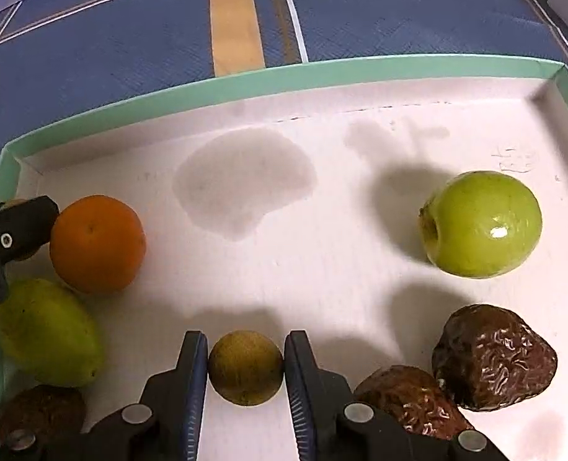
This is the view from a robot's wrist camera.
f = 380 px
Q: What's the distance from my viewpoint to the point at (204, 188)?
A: 0.160 metres from the camera.
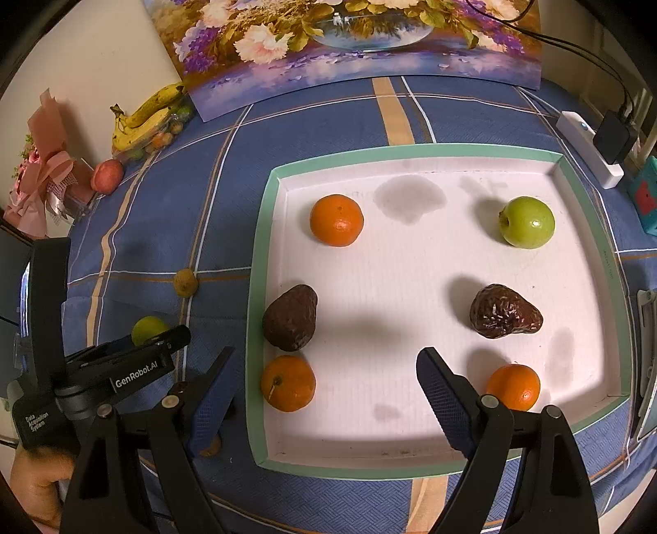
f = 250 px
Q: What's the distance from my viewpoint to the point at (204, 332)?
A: 0.197 metres from the camera.
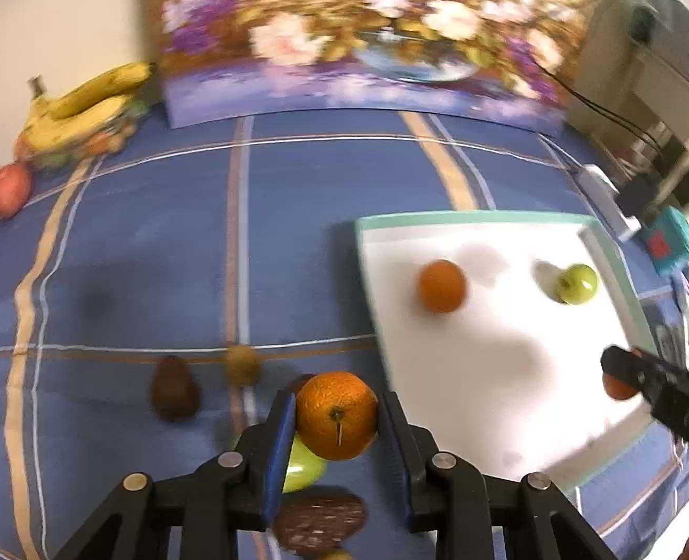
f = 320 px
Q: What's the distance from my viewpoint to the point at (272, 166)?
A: 0.294 metres from the camera.
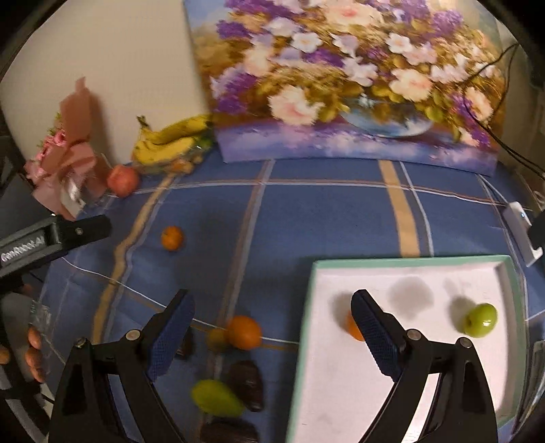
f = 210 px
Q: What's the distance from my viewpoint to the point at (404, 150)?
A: 0.288 metres from the camera.
